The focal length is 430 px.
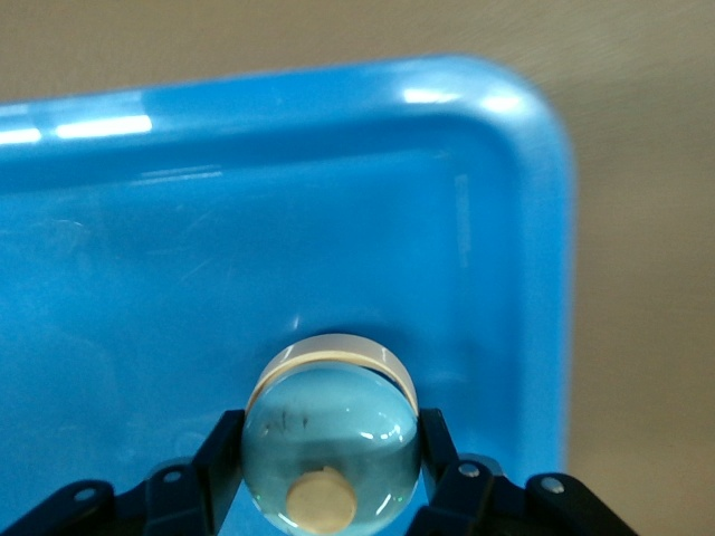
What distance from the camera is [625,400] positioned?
173mm

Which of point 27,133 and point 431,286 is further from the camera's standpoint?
point 431,286

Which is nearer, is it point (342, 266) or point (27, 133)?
point (27, 133)

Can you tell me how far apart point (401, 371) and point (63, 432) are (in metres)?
0.14

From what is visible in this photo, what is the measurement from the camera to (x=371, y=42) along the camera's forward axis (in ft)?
0.45

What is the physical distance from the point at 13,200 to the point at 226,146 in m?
0.09

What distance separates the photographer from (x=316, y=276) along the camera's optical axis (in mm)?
156

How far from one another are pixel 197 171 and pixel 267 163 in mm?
24

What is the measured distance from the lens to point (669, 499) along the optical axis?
0.609 feet

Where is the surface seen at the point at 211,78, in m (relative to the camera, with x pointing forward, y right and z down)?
(0.141, -0.049, -0.063)

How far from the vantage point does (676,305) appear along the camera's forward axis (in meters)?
0.16

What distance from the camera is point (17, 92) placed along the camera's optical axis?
0.14 m

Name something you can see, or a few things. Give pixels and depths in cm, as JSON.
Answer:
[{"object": "blue bell", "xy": [330, 447], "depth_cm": 12.1}]

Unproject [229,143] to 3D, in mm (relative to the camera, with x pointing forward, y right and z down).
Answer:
(124, -38, -36)

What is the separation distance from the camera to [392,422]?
0.13 metres

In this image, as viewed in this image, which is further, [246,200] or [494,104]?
[246,200]

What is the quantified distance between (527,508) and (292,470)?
0.06 meters

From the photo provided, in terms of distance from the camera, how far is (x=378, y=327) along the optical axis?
0.16m
